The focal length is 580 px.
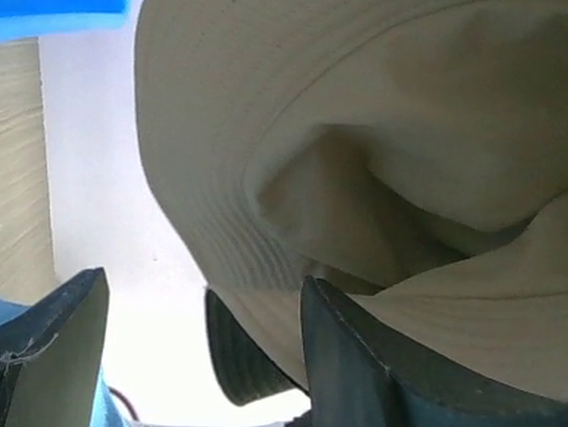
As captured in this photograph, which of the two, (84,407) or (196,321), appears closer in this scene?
(84,407)

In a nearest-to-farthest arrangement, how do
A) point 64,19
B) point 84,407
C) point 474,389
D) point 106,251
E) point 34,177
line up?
point 474,389 → point 84,407 → point 64,19 → point 34,177 → point 106,251

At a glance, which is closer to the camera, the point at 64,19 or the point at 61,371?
the point at 61,371

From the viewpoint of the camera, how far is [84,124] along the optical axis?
2.532 ft

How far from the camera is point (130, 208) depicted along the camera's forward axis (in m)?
0.82

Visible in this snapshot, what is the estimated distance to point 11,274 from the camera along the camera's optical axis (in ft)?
2.13

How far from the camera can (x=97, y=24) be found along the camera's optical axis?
550 mm

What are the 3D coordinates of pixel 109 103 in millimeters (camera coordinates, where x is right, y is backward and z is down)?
(-238, -765, -150)

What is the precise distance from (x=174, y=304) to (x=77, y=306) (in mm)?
785

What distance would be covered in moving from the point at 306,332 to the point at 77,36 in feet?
2.32

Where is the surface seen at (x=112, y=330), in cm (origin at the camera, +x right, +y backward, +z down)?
(-27.4, -89.2, 18.7)

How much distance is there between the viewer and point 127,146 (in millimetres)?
787

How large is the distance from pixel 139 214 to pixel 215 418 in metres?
0.38

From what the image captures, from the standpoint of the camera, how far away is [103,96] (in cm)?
76.1

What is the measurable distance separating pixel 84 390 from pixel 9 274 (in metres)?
0.60

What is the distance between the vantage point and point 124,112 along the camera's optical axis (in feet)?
2.53

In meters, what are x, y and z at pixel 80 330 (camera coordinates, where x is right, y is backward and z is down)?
(-0.042, -0.114, 0.024)

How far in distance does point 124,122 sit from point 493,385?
750 mm

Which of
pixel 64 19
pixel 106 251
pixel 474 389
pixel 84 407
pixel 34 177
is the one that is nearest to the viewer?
pixel 474 389

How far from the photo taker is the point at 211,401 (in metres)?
0.94

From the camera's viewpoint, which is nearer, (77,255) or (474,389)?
(474,389)

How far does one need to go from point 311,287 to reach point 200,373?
83.2 cm

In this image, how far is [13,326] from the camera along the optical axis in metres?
0.10
